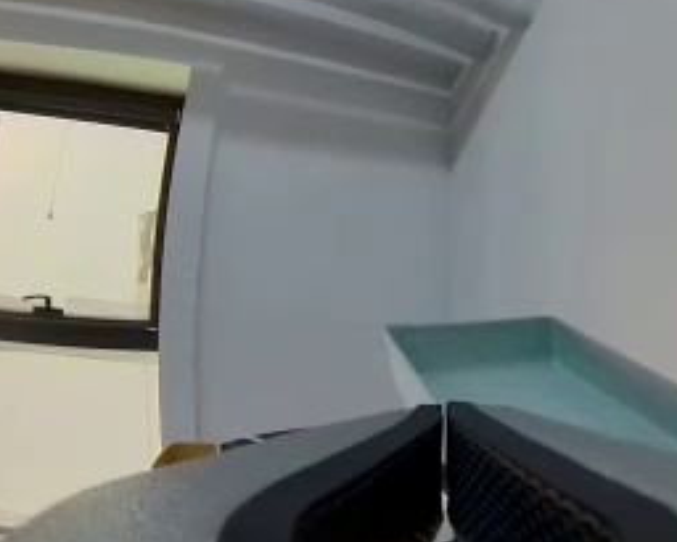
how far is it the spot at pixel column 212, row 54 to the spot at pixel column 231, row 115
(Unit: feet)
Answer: Estimated: 0.8 ft.
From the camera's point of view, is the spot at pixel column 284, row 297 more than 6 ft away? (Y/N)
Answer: N
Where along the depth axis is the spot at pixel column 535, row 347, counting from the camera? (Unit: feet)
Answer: I'd say 1.0 ft.
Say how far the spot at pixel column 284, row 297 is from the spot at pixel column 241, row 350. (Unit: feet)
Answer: The distance is about 0.7 ft.
